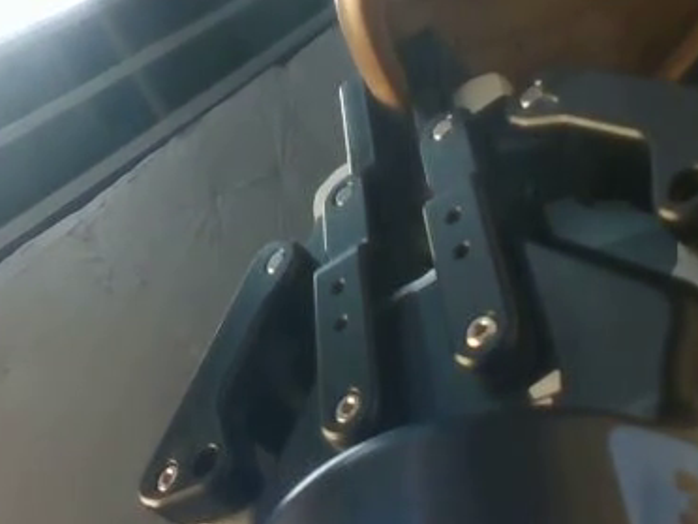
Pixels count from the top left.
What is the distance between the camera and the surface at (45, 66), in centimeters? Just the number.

246.5

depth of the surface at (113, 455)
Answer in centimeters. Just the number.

219.8

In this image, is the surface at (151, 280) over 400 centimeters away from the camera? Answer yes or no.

no

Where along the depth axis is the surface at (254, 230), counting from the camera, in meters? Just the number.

2.747

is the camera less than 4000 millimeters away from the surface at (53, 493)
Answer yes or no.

yes

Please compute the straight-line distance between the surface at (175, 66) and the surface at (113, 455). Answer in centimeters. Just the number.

103.2

